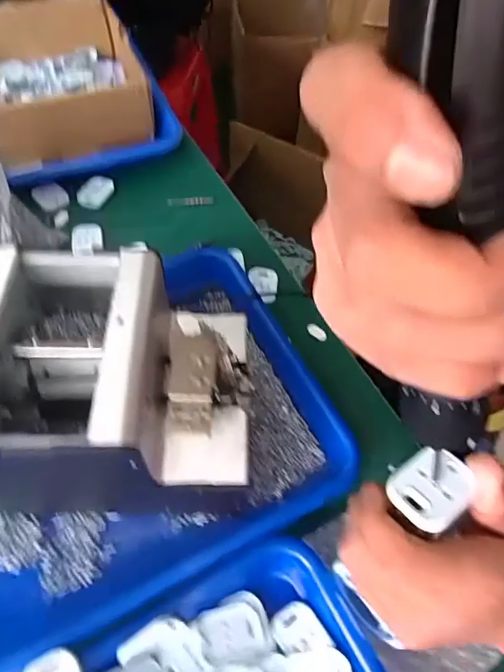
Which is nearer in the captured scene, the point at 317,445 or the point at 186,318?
the point at 186,318

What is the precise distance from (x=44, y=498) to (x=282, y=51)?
1.575 metres

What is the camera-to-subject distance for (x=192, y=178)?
535 mm

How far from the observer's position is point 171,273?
0.448 m

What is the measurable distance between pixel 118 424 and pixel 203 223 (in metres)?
0.329

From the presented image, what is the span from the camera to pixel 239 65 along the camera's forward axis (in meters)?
1.501

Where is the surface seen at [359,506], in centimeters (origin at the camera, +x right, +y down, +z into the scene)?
(5.5, 8.8, 24.9)

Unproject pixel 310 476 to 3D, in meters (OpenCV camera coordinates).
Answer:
(0.045, 0.108, 0.371)

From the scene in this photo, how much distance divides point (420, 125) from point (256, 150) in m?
0.991

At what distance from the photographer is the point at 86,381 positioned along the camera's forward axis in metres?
0.277

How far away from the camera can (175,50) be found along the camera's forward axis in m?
1.292

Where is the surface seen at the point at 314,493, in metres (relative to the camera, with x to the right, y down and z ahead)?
(0.046, 0.114, 0.351)

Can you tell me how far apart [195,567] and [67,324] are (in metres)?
0.182

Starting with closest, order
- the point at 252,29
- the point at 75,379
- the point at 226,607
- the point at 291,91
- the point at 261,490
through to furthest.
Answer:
1. the point at 75,379
2. the point at 226,607
3. the point at 261,490
4. the point at 291,91
5. the point at 252,29

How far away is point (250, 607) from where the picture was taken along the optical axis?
12.51 inches

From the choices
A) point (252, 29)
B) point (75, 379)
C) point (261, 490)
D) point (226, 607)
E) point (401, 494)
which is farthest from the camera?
point (252, 29)

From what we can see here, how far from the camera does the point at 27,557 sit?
0.329 meters

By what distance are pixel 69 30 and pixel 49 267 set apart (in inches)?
17.89

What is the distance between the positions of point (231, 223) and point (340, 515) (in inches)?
12.34

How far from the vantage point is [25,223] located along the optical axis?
1.455ft

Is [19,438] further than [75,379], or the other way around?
[75,379]

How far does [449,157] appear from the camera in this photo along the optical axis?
0.098 m

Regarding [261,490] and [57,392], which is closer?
[57,392]
